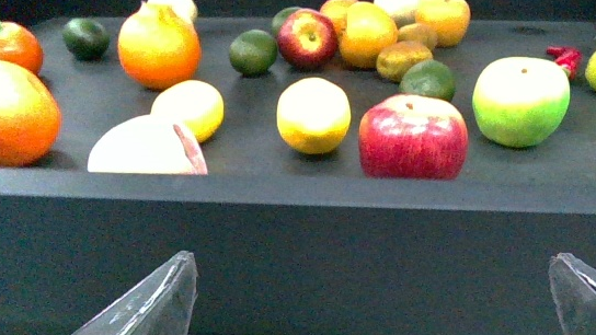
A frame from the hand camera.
1. Which is nearer the fingertip pads, the green apple at pixel (520, 100) or the red apple at pixel (411, 136)?
The red apple.
